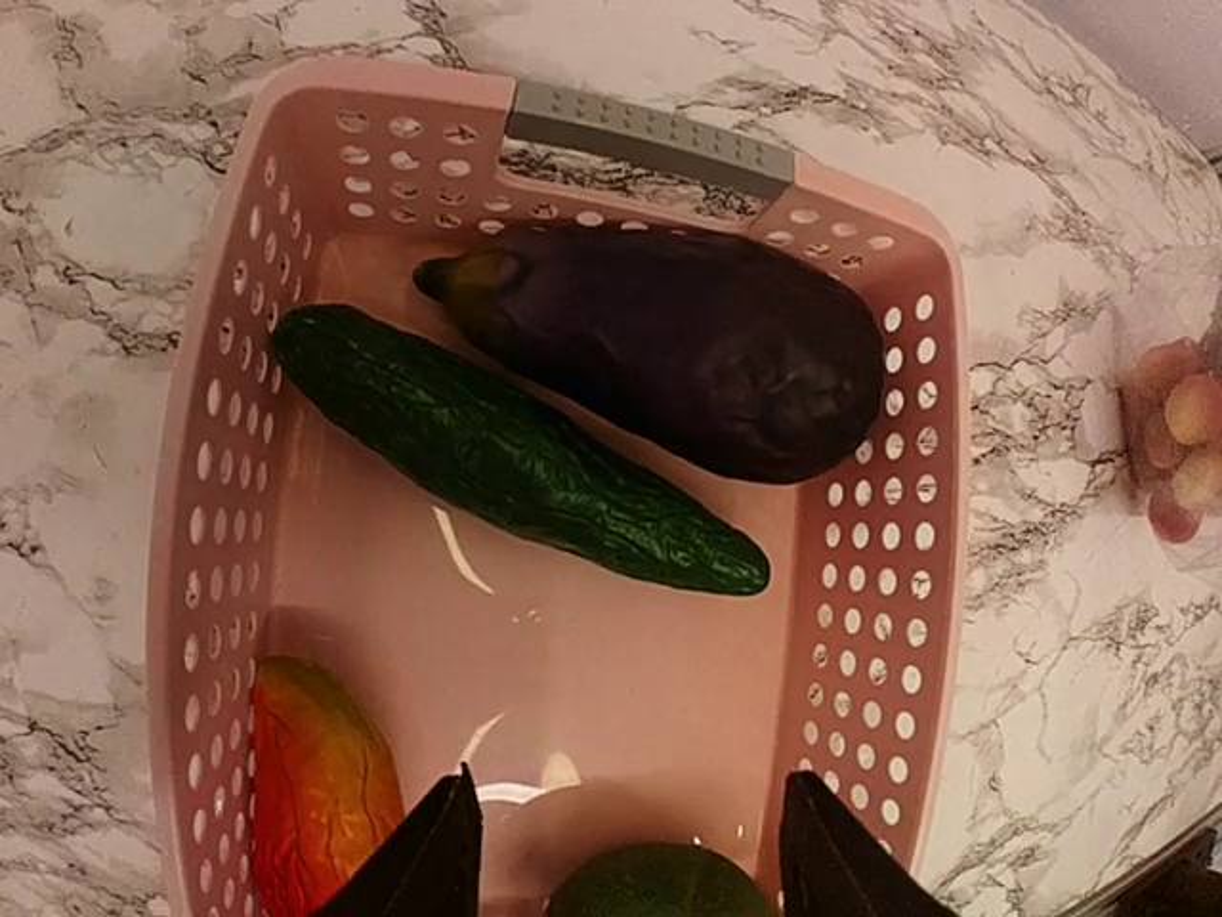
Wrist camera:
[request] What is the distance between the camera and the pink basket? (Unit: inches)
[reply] 8.6 inches
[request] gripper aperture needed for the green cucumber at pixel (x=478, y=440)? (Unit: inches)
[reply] 1.5 inches
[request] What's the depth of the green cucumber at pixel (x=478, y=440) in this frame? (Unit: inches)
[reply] 6.8 inches
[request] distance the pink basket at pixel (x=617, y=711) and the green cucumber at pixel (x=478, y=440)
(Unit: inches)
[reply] 4.4 inches
